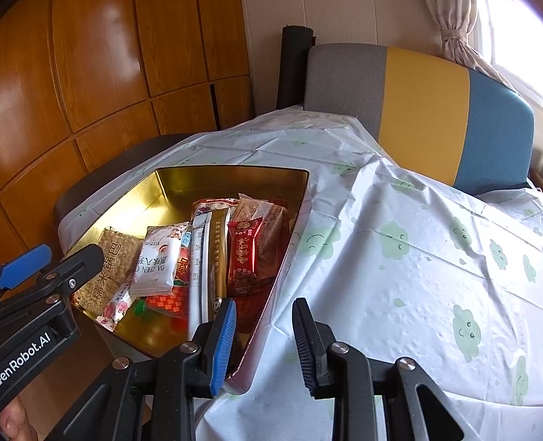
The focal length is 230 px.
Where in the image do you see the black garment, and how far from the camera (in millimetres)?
This image doesn't seem to have a black garment in it.

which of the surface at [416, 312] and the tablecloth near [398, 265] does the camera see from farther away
The tablecloth near [398, 265]

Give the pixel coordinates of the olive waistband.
This photo doesn't show any olive waistband.

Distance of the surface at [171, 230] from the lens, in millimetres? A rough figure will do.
Roughly 222 mm

